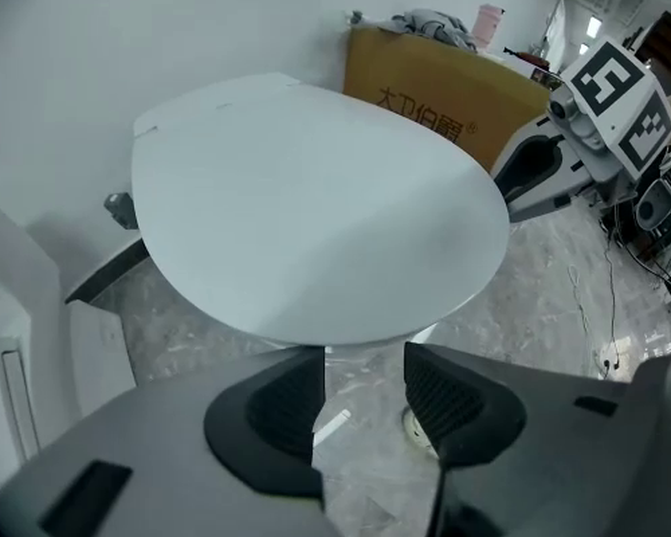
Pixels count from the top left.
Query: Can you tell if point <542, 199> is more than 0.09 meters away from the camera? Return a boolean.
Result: True
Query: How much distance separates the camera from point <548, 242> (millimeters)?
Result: 803 millimeters
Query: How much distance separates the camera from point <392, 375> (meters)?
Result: 0.546 meters
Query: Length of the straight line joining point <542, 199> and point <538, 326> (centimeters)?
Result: 88.2 centimeters
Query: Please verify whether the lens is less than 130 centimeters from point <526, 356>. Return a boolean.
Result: True
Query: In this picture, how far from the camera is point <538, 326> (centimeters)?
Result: 59.6 centimeters
